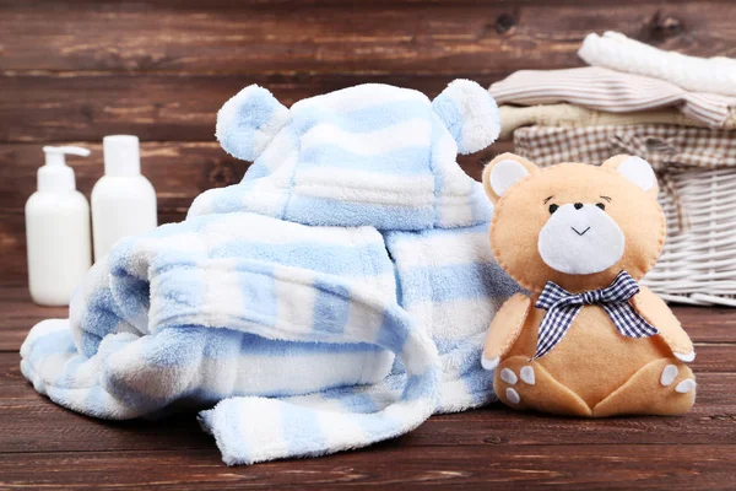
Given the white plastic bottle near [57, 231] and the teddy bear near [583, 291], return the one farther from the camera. When the white plastic bottle near [57, 231] and the teddy bear near [583, 291] are compared by camera distance, the farther is the white plastic bottle.
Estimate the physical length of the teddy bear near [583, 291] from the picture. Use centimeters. End to end, the teddy bear near [583, 291] spans about 20.1 centimetres.
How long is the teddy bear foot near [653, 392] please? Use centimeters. Physically, the teddy bear foot near [653, 392] is about 8.3 centimetres in length.
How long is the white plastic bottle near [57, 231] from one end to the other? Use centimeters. The object referred to as the white plastic bottle near [57, 231] is roughly 19.6 centimetres long.
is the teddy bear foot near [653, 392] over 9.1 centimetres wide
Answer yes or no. No
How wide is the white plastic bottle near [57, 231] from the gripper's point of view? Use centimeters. Edge to edge, the white plastic bottle near [57, 231] spans 7.7 centimetres.
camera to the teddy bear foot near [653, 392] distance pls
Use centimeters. From the viewpoint of this photo, the teddy bear foot near [653, 392] is 111.4 centimetres away.
